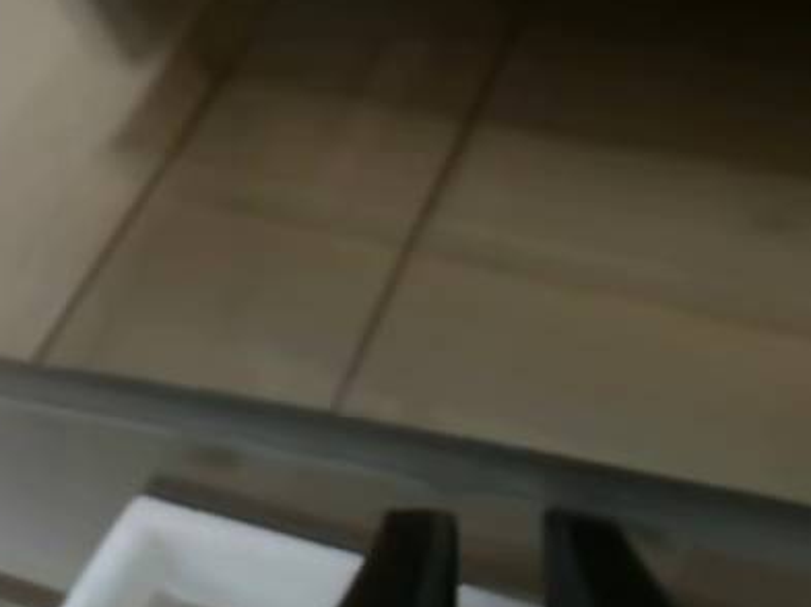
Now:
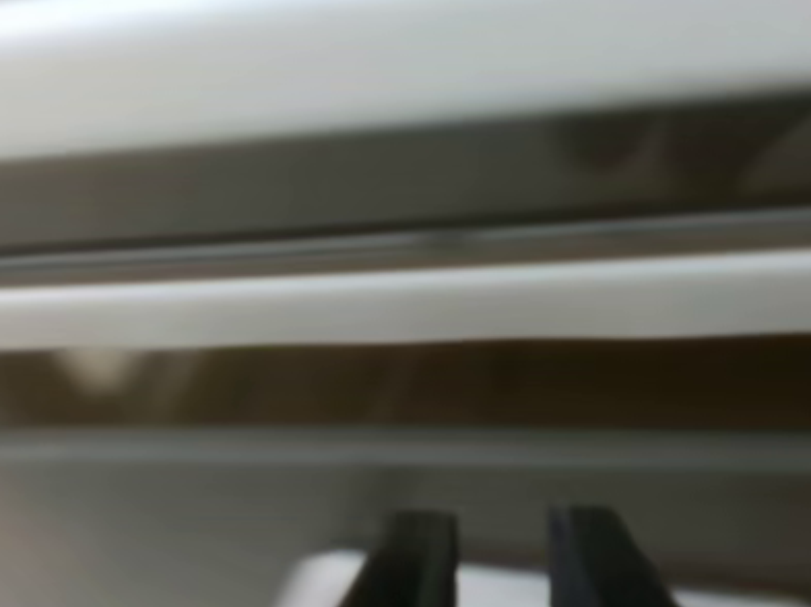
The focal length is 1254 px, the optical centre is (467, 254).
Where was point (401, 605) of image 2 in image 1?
on the gripper
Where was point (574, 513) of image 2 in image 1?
on the gripper
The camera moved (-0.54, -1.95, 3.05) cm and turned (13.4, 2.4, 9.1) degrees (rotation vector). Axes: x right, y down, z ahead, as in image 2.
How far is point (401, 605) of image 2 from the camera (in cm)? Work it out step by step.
Match in image 1: it moves with the camera, so can't triangulate
Depth by eye ≈ 9.6 cm
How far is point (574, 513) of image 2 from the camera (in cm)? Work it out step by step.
Match in image 1: it moves with the camera, so can't triangulate
Depth by eye ≈ 11.5 cm
